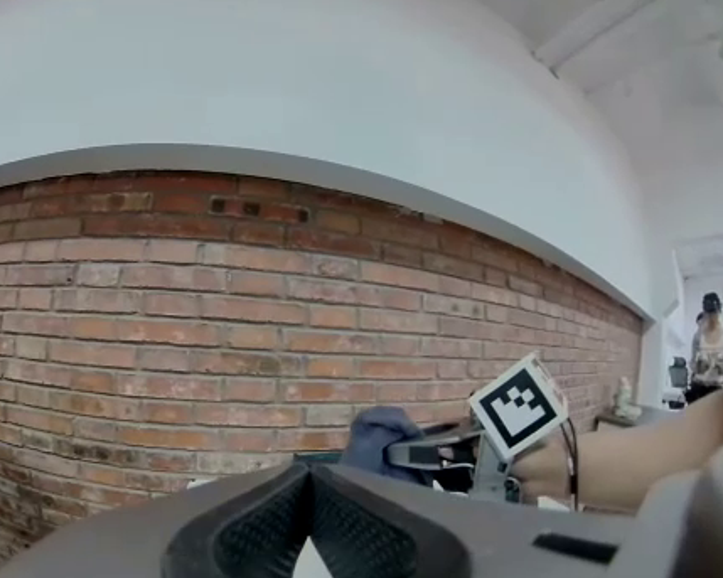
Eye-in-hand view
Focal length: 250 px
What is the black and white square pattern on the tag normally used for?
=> Letting a camera track position and orientation.
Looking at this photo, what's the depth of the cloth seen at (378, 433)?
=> Roughly 26.6 cm.
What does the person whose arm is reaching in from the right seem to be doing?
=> They seem to be using a hand-held gripper to handle a dark blue, cloth-like item.
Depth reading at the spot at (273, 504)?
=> About 6.3 cm.
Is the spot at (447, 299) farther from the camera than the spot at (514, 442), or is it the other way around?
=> The spot at (447, 299) is further away.
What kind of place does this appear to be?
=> It looks like an indoor room with white upper walls and exposed brick below.
